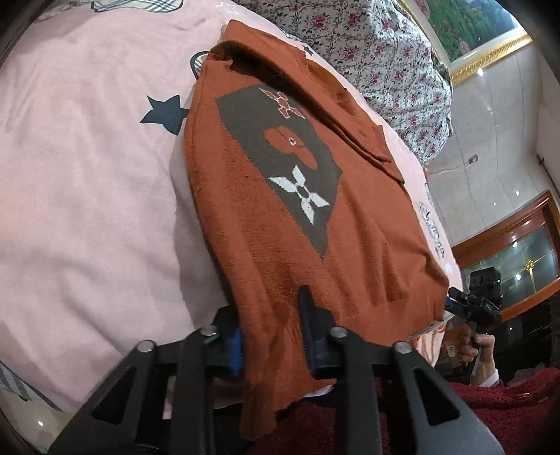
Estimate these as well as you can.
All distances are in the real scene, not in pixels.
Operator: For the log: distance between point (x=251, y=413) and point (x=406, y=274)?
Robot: Estimated: 9.7 inches.
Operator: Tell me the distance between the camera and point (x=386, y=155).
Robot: That's 16.7 inches.
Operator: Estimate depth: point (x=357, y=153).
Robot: It's about 13.6 inches away.
